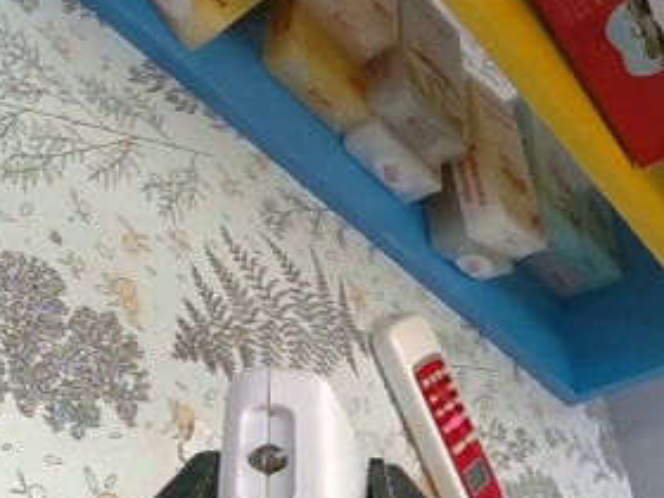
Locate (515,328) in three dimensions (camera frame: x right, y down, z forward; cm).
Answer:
(13.4, 5.9, 68.2)

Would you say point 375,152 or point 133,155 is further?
point 375,152

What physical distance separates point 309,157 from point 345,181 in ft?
0.103

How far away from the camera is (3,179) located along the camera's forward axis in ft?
1.199

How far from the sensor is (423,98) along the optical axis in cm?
55.4

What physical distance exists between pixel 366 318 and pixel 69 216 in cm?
20.9

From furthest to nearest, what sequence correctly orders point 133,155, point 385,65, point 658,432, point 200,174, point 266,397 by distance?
point 658,432 > point 385,65 > point 200,174 > point 133,155 > point 266,397

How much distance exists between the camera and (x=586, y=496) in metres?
0.701

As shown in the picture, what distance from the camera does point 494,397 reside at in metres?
0.635

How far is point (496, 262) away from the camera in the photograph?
633mm

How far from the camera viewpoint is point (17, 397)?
32.6cm

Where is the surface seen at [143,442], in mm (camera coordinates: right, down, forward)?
(-75, 77, 365)

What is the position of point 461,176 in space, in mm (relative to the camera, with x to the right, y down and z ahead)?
(83, -45, 610)

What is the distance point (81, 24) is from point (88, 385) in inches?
7.08

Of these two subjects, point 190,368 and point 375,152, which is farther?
point 375,152

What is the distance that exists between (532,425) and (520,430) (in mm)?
21

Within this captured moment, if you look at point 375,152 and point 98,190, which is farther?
point 375,152

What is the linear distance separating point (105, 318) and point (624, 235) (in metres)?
0.514

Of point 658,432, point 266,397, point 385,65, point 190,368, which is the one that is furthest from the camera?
point 658,432

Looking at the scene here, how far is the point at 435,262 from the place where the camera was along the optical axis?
61.6 centimetres

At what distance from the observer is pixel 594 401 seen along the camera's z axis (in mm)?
789

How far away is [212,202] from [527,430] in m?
0.315

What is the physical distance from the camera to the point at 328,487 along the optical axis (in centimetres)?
11.3
